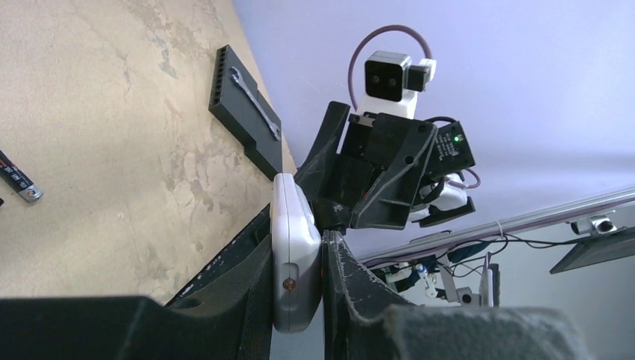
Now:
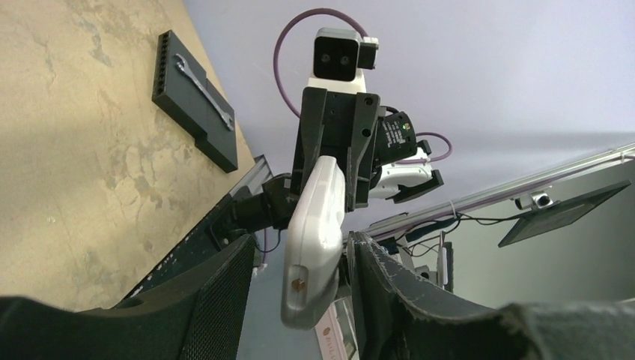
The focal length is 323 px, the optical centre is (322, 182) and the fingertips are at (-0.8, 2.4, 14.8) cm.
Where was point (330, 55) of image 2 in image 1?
[379, 76]
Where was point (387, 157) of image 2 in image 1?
[440, 169]
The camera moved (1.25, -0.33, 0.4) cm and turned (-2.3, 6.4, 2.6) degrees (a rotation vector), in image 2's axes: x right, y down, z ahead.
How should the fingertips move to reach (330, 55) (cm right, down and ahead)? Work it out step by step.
Match in image 1: (379, 76)
Lens distortion: small
Without the rotation = (379, 76) rotated by (2.3, -6.4, -2.6) degrees = (338, 61)
Shift in x = 338 - 330 = 8 px, too small to triangulate
Depth by eye ~ 30.0 cm
Right of the camera = (x - centre x) * depth / focal length = (330 - 322) * 30.0 / 323 = 0.7 cm
Down from the camera = (y - centre y) * depth / focal length = (55 - 182) * 30.0 / 323 = -11.8 cm
Offset = (right, down, depth) - fingertips = (0.7, -11.8, 30.0) - (-0.8, 2.4, 14.8) = (1.5, -14.2, 15.2) cm
Between the fingers? no
